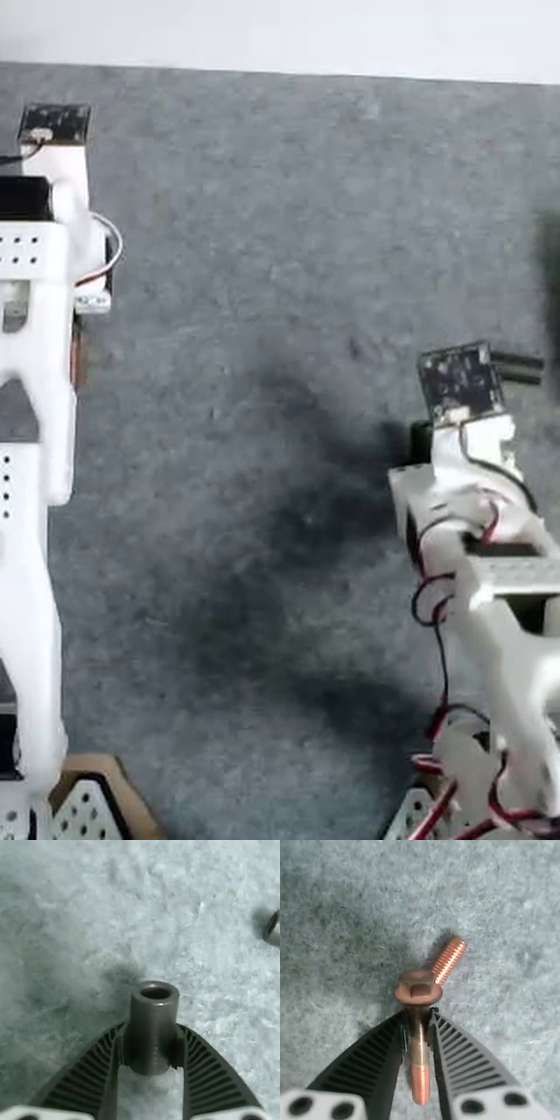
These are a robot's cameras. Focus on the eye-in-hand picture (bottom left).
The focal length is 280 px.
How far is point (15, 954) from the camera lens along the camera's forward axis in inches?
5.49

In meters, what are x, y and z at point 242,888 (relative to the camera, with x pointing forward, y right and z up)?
(0.154, 0.059, 0.052)

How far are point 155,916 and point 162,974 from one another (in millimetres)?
33

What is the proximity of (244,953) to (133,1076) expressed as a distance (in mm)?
84

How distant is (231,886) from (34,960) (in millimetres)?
113

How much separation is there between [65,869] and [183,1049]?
114 millimetres

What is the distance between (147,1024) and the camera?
0.324 ft

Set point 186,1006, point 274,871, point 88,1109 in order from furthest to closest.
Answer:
1. point 274,871
2. point 186,1006
3. point 88,1109

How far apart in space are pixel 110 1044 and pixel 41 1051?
40 mm

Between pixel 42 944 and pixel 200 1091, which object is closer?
pixel 200 1091

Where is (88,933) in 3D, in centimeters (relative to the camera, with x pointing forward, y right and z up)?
(14.4, -2.6, 2.4)

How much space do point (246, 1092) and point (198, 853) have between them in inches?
5.27

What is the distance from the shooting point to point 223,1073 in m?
0.089

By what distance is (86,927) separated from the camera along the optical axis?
0.145 metres

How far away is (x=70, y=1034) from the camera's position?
129 mm

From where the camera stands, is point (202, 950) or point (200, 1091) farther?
point (202, 950)

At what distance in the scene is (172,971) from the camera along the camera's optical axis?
0.457 feet

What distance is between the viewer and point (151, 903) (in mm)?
150

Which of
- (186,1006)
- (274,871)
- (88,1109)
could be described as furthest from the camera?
(274,871)

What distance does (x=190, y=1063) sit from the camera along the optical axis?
0.096m

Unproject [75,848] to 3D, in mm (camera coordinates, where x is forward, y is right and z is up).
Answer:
(157, -36, 73)

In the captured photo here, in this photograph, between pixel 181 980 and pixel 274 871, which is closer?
pixel 181 980

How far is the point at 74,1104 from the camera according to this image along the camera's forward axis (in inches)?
3.10
